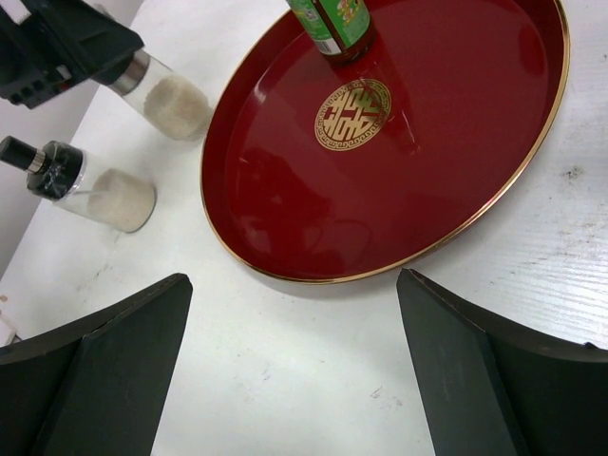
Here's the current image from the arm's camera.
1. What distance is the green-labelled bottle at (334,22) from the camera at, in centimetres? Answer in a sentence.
In this image, the depth of the green-labelled bottle at (334,22) is roughly 29.8cm.
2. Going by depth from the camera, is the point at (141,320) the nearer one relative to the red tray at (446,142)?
Yes.
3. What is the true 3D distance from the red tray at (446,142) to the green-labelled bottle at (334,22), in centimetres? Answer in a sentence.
Taking depth into account, the red tray at (446,142) and the green-labelled bottle at (334,22) are 13.7cm apart.
